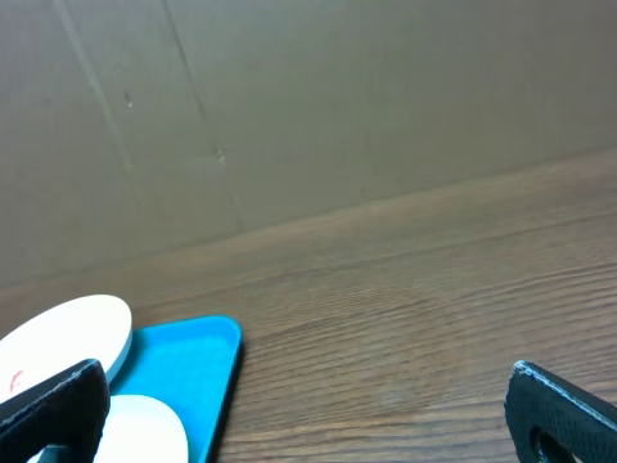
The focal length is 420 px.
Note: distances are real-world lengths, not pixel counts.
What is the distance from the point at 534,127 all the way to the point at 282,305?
41.6 centimetres

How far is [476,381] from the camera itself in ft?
0.971

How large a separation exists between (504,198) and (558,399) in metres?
0.482

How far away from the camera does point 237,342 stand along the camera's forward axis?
0.390m

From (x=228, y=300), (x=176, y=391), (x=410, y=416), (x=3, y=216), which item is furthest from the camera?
(x=3, y=216)

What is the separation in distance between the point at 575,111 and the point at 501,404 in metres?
0.447

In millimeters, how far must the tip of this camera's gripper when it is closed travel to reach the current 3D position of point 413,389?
239

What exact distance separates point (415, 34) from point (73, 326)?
1.772 ft

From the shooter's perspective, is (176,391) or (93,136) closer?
(176,391)

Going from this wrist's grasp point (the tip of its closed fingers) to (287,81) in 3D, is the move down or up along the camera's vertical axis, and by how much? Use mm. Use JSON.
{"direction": "up", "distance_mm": 236}

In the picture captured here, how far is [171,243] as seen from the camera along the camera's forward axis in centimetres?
68.1

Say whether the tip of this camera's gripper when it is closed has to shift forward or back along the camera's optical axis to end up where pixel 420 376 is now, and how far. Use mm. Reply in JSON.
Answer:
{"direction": "forward", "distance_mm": 219}

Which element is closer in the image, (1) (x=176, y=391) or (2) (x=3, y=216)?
(1) (x=176, y=391)

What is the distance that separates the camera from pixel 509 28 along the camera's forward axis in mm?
510

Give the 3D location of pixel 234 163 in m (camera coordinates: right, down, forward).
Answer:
(-0.109, -0.100, 0.616)

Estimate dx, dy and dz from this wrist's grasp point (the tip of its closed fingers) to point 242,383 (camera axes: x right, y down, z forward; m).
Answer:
(-0.056, 0.097, 0.264)

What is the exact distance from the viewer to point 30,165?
63.4cm

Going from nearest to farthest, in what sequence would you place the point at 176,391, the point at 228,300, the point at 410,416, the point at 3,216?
the point at 410,416 → the point at 176,391 → the point at 228,300 → the point at 3,216

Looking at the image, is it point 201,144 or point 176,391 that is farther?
point 201,144

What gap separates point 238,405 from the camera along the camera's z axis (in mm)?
336

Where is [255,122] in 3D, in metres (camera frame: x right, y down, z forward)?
(-0.075, -0.153, 0.587)

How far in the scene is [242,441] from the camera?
0.305m

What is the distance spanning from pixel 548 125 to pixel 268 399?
504 millimetres

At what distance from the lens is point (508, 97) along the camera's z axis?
54.8cm

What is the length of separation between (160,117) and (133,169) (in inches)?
3.72

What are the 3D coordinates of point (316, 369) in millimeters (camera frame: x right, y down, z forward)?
(7, 116, 350)

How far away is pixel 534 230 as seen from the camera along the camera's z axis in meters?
0.437
